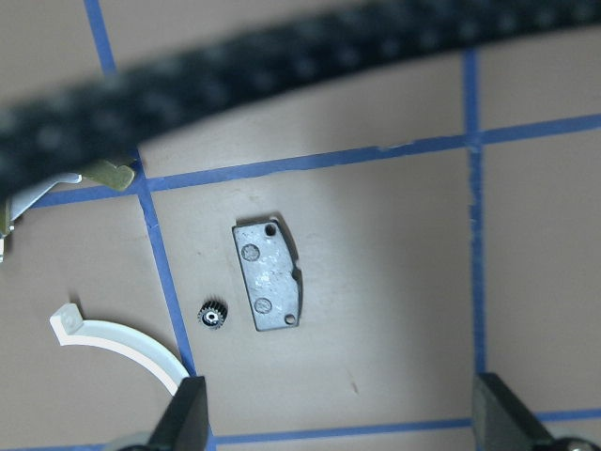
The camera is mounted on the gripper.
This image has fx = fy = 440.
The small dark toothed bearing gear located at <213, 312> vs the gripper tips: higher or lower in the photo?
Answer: Higher.
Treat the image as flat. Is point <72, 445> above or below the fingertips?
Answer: Below.
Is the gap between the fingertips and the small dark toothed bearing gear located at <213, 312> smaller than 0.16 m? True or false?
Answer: False.
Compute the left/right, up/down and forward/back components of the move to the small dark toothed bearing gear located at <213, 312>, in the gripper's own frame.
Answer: 0.085 m to the left, 0.031 m down, 0.183 m forward.
